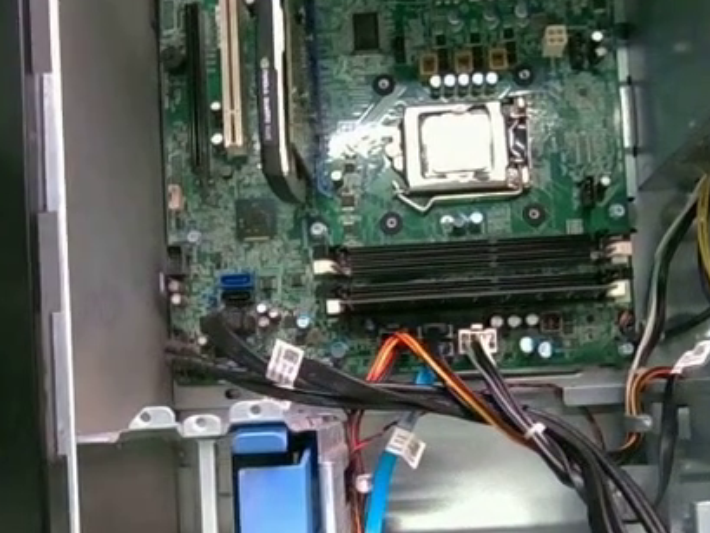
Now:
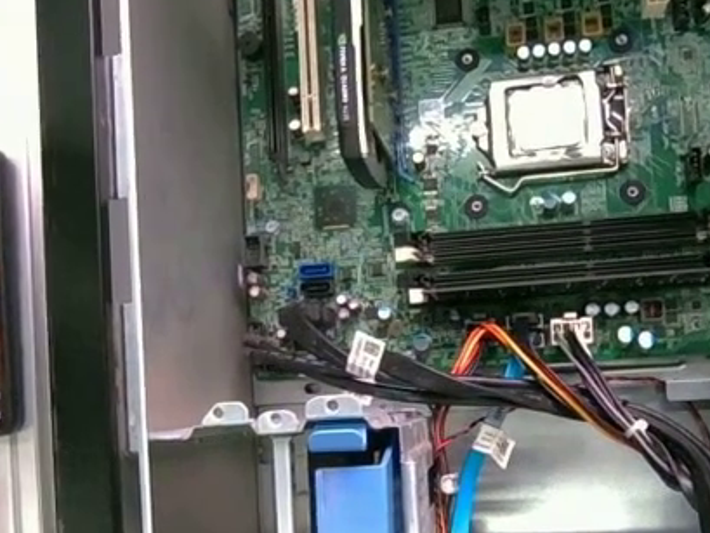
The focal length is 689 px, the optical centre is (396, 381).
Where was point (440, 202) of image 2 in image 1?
[356, 217]
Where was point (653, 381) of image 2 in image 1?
[552, 387]
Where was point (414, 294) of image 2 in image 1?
[331, 304]
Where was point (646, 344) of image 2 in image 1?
[546, 354]
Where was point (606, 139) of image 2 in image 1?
[510, 165]
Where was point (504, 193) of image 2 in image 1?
[417, 211]
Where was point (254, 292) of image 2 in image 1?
[175, 300]
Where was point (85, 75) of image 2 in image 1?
[15, 90]
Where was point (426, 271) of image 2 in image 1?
[343, 283]
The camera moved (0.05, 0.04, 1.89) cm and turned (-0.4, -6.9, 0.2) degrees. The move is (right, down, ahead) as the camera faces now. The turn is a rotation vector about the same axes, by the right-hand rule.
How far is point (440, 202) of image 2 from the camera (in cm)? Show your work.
Match in image 1: (356, 217)
Lens distortion: small
With the camera's turn undone = (356, 217) rotated by (0.4, 6.9, -0.2) degrees = (438, 212)
Parallax in y = 212 - 202 = 10 px
Pixels from centre = 212 - 381 = -169 px
Depth = (focal length · move down - pixels from centre · move ahead) / parallax = (689 · 0.04 - (-169) · 1.89) / 10 = (27.56 - (-319.41)) / 10 = 346.97 / 10 = 34.7 cm
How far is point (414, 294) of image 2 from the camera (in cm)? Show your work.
Match in image 1: (331, 304)
Lens distortion: small
With the camera's turn undone = (331, 304) rotated by (0.4, 6.9, -0.2) degrees = (414, 300)
Parallax in y = 300 - 294 = 6 px, too small to triangulate
Depth by eye ≈ 32.1 cm
